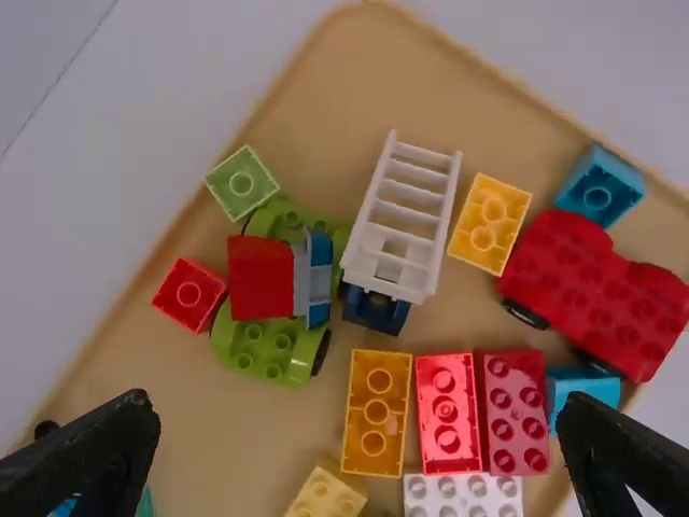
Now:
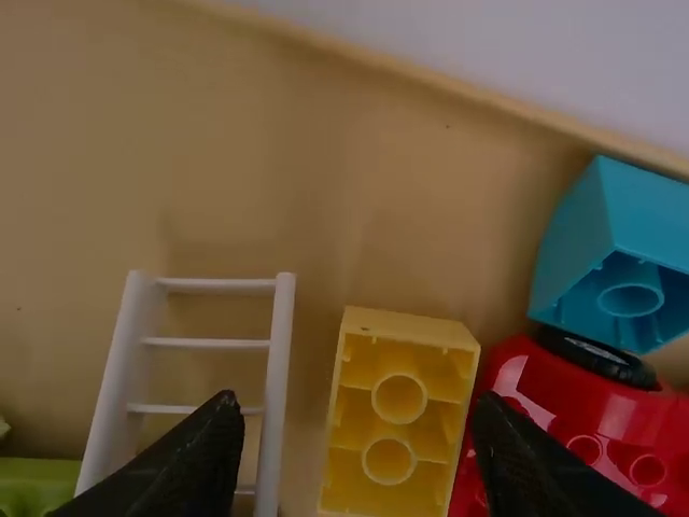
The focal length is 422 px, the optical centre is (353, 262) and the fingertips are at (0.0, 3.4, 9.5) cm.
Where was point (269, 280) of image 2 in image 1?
[448, 154]
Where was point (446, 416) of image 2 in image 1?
[510, 225]
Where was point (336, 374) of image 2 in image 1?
[470, 192]
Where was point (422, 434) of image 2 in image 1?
[499, 232]
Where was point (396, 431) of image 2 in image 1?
[489, 226]
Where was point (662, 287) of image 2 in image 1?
[611, 192]
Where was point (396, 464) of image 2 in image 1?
[484, 241]
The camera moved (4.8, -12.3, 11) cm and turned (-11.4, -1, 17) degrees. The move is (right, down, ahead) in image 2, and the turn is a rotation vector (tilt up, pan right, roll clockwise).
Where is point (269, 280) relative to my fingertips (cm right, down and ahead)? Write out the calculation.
In image 1: (448, 154)
Lens distortion: small
With the camera's turn undone = (448, 154) rotated by (11.4, 1, -17) degrees = (412, 32)
Parallax in y = 32 − 280 = -248 px
Pixels from centre = 32 − 262 = -230 px
Depth = (focal length × move down − pixels from centre × move ahead) ÷ parallax = (422 × (-12.3) − (-230) × 11) ÷ (-248) = (-5190.6 − (-2530)) ÷ (-248) = -2660.6 ÷ (-248) = 10.7 cm
Right of the camera = (x − centre x) × depth ÷ focal length = (269 − 353) × 10.7 ÷ 422 = -2.1 cm
Down from the camera = (y − centre y) × depth ÷ focal length = (280 − 262) × 10.7 ÷ 422 = 0.5 cm
Offset = (right, down, depth) − fingertips = (-2.1, 0.5, 10.7) − (0.0, 3.4, 9.5) = (-2.1, -2.9, 1.2) cm
Between the fingers? no
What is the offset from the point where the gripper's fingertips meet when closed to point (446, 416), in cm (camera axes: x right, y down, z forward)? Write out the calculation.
In image 1: (510, 225)
Lens distortion: small
With the camera's turn undone = (510, 225) rotated by (11.4, 1, -17) degrees = (495, 89)
Parallax in y = 89 − 416 = -327 px
Pixels from centre = 89 − 262 = -173 px
Depth = (focal length × move down − pixels from centre × move ahead) ÷ parallax = (422 × (-12.3) − (-173) × 11) ÷ (-327) = (-5190.6 − (-1903)) ÷ (-327) = -3287.6 ÷ (-327) = 10.1 cm
Right of the camera = (x − centre x) × depth ÷ focal length = (446 − 353) × 10.1 ÷ 422 = 2.2 cm
Down from the camera = (y − centre y) × depth ÷ focal length = (416 − 262) × 10.1 ÷ 422 = 3.7 cm
Offset = (right, down, depth) − fingertips = (2.2, 3.7, 10.1) − (0.0, 3.4, 9.5) = (2.2, 0.3, 0.6) cm
Between the fingers? maybe
